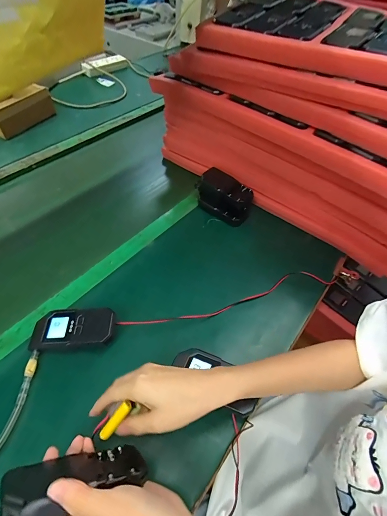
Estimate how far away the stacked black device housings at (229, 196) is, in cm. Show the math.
Edge pixels: (199, 182), (249, 212)
Actual size ≈ 12.7 cm
Apparent size = sqrt((249 - 199)^2 + (212 - 182)^2) = 58 px
Focal length ≈ 270 px
Distance = focal length * actual size / apparent size = 270 * 12.7 / 58 = 59.1 cm
